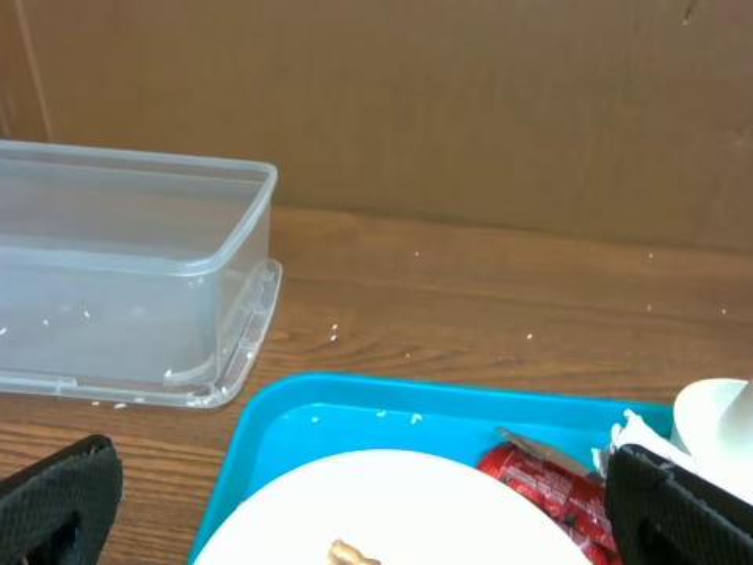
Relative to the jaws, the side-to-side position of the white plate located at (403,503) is 20 millimetres right.
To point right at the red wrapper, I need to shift 106 millimetres right and 149 millimetres down.
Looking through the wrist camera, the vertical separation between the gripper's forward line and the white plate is 144 millimetres down.
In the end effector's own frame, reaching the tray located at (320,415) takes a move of 28 millimetres left, 148 millimetres down and 188 millimetres forward.
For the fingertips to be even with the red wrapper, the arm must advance 126 millimetres.
